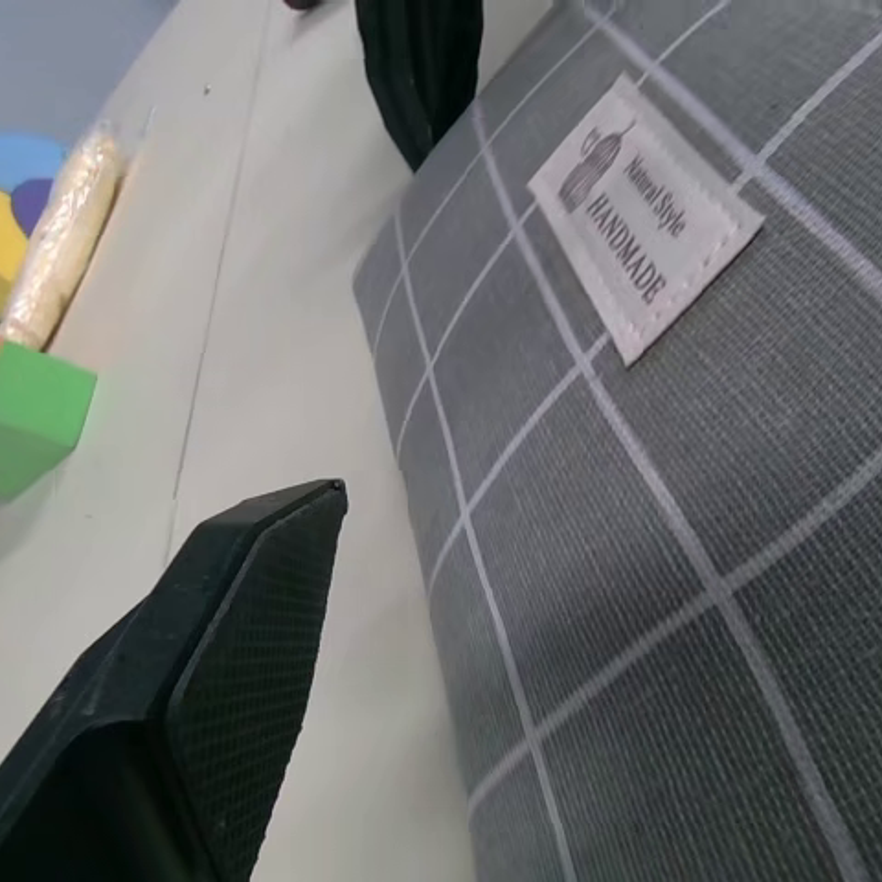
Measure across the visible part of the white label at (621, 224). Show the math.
Real size ~ 2.8 cm
Edges: (576, 269), (695, 153)
Size in the image = sqrt((695 - 576)**2 + (269 - 153)**2) = 166 px
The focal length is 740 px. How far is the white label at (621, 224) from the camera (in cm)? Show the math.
Depth = focal length * real size / size in the image = 740 * 2.8 / 166 = 12.5 cm
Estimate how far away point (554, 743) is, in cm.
10.7
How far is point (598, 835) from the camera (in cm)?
9.6
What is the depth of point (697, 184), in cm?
11.4
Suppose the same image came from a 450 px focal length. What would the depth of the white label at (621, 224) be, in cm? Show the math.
Depth = focal length * real size / size in the image = 450 * 2.8 / 166 = 7.6 cm
